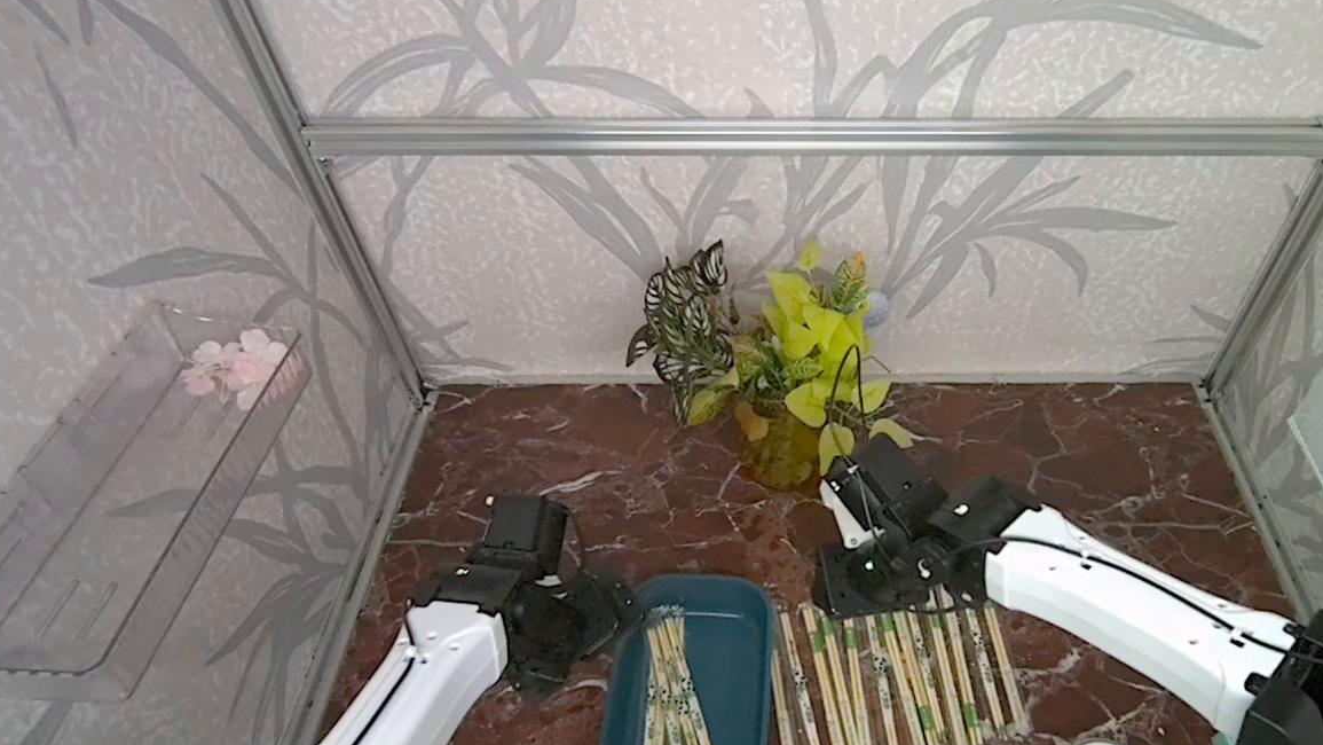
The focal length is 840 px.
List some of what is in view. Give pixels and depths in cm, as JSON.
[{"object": "pink artificial flower", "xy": [253, 369], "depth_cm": 77.3}]
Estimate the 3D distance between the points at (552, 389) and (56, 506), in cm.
65.8
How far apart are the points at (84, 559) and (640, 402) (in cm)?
65.7
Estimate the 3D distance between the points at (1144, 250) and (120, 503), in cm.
116.2
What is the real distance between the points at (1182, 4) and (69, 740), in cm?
122.5
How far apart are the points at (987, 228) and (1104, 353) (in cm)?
30.2
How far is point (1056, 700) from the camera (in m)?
0.94
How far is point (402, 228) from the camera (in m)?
1.06
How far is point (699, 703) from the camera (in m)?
0.91
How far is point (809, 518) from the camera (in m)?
1.09
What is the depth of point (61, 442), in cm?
66.4
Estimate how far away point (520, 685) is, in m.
0.79
